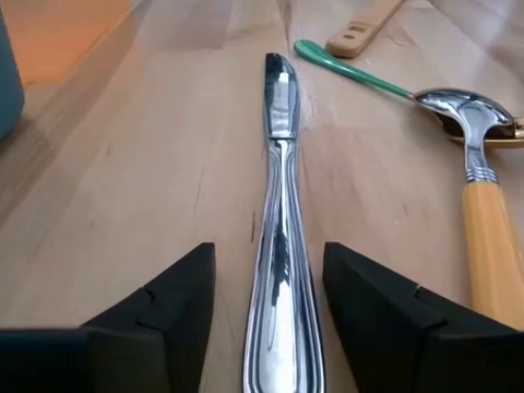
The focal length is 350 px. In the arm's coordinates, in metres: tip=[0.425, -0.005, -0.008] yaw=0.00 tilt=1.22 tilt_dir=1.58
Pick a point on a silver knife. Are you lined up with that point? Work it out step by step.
Silver knife: at (276, 228)
Where the gripper would land if lowered straight down: (271, 261)
Error right in the image: about 0.003 m
Error up in the image: about 0.013 m
Image right, in the arm's axes = (cos(yaw), sin(yaw)) = (cos(0.00), sin(0.00)) = (1.000, 0.000)
Image up, in the arm's axes = (-sin(yaw), cos(yaw)) = (0.000, 1.000)
Move = error right * image right + error up * image up = 0.003 * (1.000, 0.000) + 0.013 * (0.000, 1.000) = (0.003, 0.013) m
New position = tip + move = (0.425, -0.005) + (0.003, 0.013) = (0.428, 0.008) m
Length of the move = sqrt(0.003^2 + 0.013^2) = 0.013 m
Lined up (within 0.02 m)? 0.013 < 0.02, so yes
